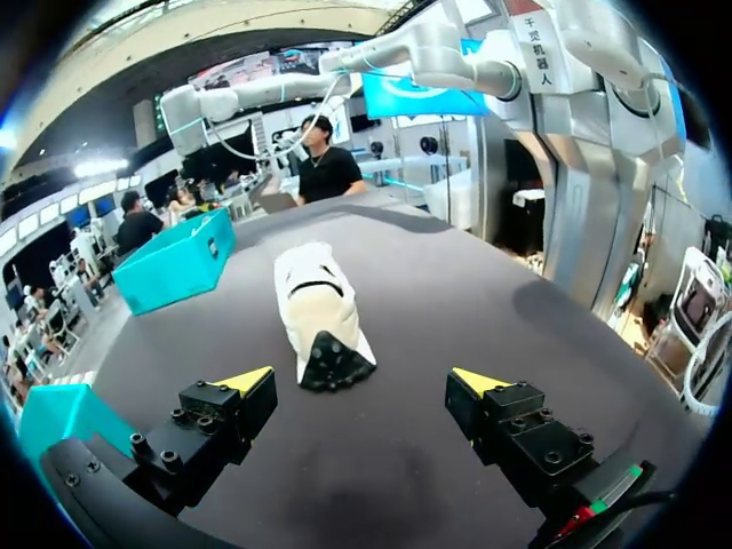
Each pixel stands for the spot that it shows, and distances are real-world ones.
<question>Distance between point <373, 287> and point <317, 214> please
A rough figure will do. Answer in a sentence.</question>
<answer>A string stretched from point <373, 287> to point <317, 214> would measure 0.59 metres.</answer>
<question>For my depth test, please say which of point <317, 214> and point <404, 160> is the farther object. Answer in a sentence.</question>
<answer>Looking at point <317, 214> and point <404, 160>, the one further back is point <404, 160>.</answer>
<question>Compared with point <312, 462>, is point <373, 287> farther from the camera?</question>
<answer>Yes.</answer>
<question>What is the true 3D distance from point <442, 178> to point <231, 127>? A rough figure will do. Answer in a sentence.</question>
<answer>Taking depth into account, point <442, 178> and point <231, 127> are 5.80 metres apart.</answer>
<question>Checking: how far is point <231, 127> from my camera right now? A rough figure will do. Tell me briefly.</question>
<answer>The z-distance from the camera to point <231, 127> is 4.93 metres.</answer>
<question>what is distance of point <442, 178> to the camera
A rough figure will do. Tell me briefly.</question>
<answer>Looking through the camera, point <442, 178> is about 2.99 metres away.</answer>
